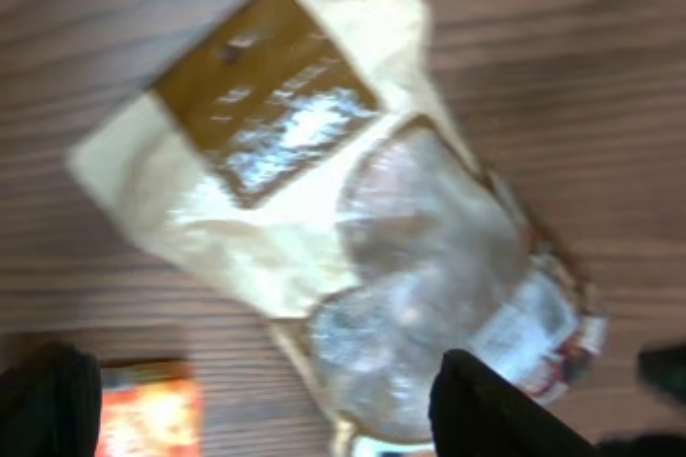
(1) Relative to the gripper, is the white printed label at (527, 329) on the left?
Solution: no
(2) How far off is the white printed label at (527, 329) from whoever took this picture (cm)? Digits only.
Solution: 26.0
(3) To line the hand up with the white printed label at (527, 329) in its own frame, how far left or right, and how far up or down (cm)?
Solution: right: 11.5; down: 10.7
